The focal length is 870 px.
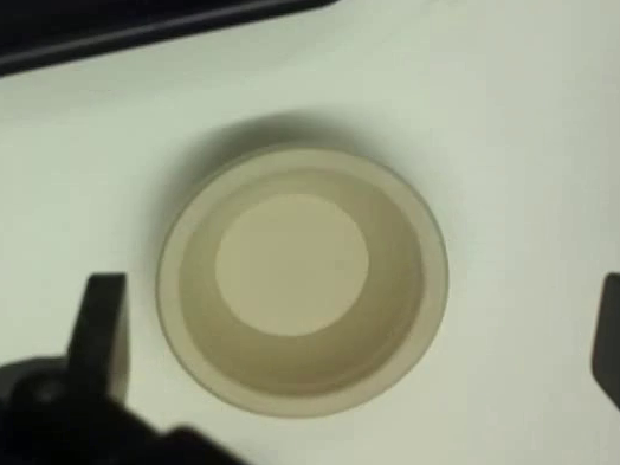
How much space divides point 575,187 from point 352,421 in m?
0.190

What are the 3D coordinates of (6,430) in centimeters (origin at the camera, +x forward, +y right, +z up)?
(10.8, -3.9, -2.5)

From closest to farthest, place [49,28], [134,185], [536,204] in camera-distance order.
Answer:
[49,28]
[134,185]
[536,204]

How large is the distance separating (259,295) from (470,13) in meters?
0.194

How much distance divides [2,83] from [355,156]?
19.4cm

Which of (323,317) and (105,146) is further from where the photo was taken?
(323,317)

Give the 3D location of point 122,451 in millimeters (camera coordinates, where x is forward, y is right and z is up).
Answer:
(96, -21, -24)

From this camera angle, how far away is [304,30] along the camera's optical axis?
469mm

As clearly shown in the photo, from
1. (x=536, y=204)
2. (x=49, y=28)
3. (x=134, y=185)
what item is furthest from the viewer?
(x=536, y=204)

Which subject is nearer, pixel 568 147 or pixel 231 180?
pixel 231 180

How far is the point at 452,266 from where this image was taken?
523 mm

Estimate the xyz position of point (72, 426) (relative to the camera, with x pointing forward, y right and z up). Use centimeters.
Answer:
(10.6, -2.9, -2.4)

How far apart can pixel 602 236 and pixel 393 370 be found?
15.0cm

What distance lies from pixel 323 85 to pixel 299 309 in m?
0.130

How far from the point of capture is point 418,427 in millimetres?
550

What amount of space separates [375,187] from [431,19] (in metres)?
0.096

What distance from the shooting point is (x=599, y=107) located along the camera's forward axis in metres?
0.511

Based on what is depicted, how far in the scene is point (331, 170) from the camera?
0.474 metres

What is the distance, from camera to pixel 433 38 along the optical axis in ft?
1.586

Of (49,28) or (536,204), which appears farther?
(536,204)

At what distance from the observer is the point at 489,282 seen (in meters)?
0.530

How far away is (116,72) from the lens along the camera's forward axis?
1.496ft

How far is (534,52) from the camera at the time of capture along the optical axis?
1.627 feet
